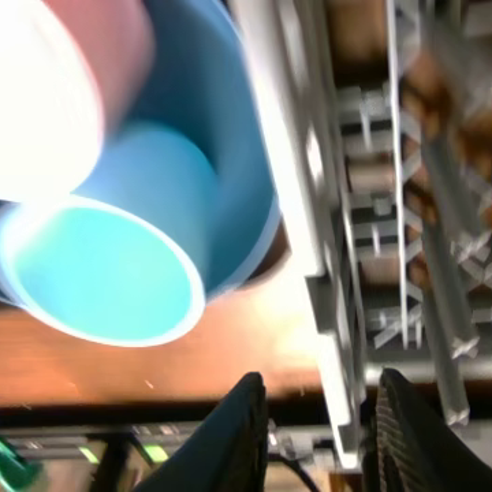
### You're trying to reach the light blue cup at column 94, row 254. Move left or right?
Left.

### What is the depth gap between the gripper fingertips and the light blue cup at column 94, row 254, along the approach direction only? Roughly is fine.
4 inches.

